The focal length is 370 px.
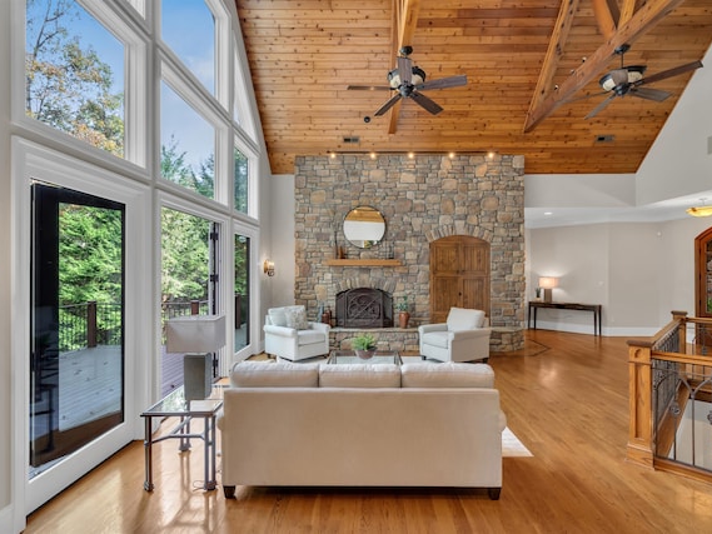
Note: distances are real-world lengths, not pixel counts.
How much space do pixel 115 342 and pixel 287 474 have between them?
1.96 meters

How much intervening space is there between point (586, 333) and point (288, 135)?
323 inches

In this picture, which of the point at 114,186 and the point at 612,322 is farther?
the point at 612,322

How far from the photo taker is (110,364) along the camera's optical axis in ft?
10.9

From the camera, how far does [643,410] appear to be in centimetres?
311

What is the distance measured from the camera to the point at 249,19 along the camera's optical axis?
5.81m

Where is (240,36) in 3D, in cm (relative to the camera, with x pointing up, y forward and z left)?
(366, 598, 183)

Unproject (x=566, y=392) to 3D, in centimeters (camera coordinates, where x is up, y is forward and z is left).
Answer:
(-165, 487, -277)

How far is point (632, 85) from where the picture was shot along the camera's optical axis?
14.7 ft

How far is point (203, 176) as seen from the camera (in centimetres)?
516

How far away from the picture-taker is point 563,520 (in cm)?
240

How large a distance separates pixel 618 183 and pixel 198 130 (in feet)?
26.2

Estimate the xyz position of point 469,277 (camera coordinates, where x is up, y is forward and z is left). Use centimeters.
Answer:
(-21, 780, -239)

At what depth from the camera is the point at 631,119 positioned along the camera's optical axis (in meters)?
6.70

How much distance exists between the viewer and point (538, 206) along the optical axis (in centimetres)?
776

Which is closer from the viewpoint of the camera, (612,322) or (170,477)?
(170,477)

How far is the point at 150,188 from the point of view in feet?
11.9

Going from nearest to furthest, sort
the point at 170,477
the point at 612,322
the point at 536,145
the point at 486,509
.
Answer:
the point at 486,509, the point at 170,477, the point at 536,145, the point at 612,322

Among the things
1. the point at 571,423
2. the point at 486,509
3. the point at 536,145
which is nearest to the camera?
the point at 486,509

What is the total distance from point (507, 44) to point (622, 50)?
1.97m

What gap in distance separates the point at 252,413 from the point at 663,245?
9955 millimetres

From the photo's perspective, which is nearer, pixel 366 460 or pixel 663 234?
pixel 366 460

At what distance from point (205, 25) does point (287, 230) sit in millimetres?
3850
